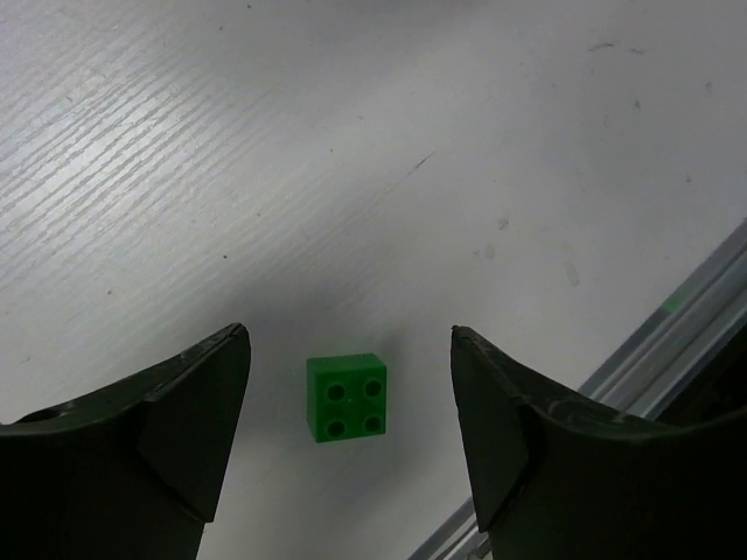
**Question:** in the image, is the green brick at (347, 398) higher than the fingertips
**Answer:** No.

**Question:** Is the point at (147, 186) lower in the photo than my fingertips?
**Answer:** No.

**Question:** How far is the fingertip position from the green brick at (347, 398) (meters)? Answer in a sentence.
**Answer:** The distance separating the green brick at (347, 398) from the fingertips is 0.055 meters.

